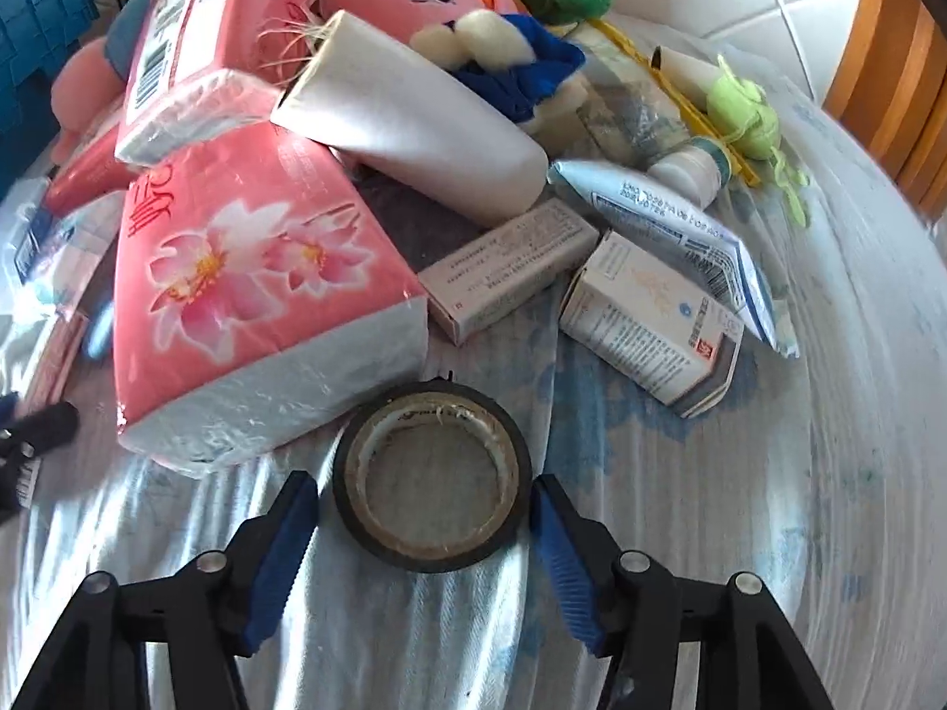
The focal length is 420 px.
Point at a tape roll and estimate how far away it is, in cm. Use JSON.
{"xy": [432, 466], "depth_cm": 12.0}
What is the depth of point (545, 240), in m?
0.136
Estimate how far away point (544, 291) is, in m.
0.144
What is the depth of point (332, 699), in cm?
9.6
